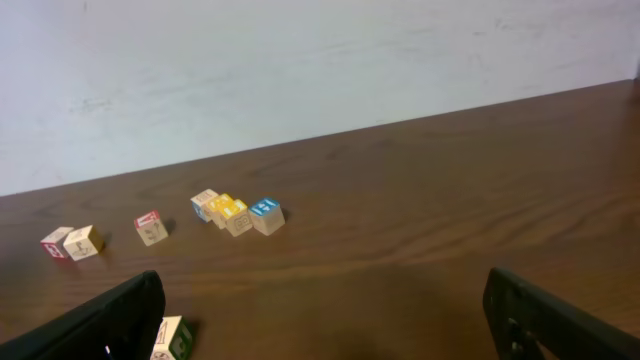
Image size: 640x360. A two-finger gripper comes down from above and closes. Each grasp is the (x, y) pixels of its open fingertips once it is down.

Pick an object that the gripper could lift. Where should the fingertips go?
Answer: [[134, 241], [172, 223]]

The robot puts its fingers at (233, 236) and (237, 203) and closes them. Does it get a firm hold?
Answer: Yes

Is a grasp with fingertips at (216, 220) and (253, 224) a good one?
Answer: No

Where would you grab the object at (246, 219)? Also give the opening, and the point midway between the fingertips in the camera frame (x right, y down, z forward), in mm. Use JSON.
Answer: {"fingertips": [[214, 229], [283, 210]], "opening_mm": 90, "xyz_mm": [-86, 53, 412]}

